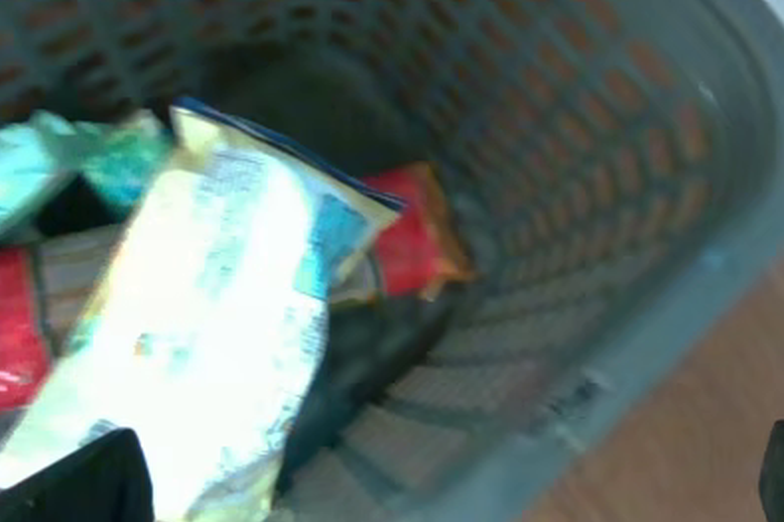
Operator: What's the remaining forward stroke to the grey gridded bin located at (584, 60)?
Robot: Roughly 0.240 metres.
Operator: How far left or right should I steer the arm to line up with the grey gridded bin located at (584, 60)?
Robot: Just about 0.059 metres to the right.
